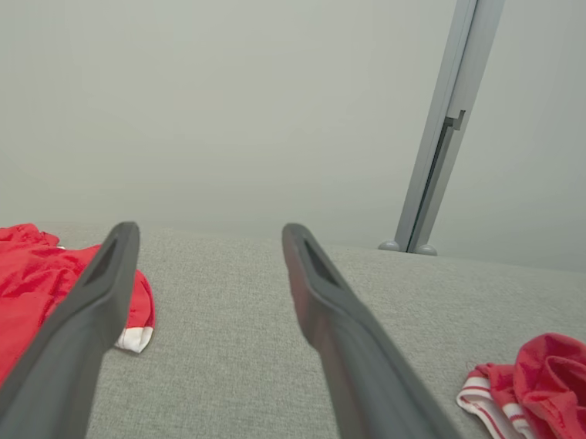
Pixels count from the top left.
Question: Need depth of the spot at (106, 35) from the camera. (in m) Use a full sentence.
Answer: Relative to the camera, the spot at (106, 35) sits at a depth of 0.614 m.

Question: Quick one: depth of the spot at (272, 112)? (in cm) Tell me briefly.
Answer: The spot at (272, 112) is at a depth of 68.4 cm.

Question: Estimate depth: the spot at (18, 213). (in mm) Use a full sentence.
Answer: From the lens, the spot at (18, 213) is about 752 mm away.

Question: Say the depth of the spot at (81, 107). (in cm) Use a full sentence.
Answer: The camera is separated from the spot at (81, 107) by 66.4 cm.

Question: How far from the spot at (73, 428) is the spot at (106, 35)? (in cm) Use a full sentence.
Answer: The direct distance between the spot at (106, 35) and the spot at (73, 428) works out to 72.6 cm.

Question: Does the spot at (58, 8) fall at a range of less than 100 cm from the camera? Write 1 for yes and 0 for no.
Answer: 1

